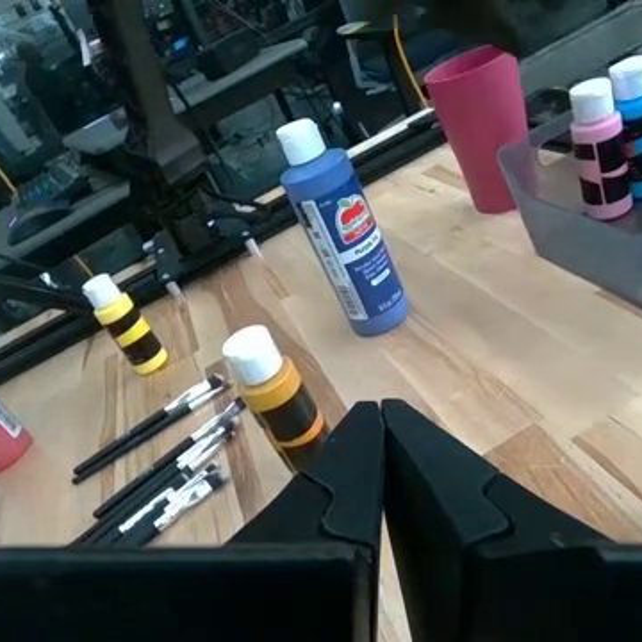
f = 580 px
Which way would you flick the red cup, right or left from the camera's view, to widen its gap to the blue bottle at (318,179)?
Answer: Right
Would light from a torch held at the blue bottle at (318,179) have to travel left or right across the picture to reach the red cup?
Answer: Right
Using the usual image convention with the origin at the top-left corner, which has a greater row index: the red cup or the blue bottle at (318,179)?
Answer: The blue bottle
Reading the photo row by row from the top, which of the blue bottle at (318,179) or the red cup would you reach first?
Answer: The red cup
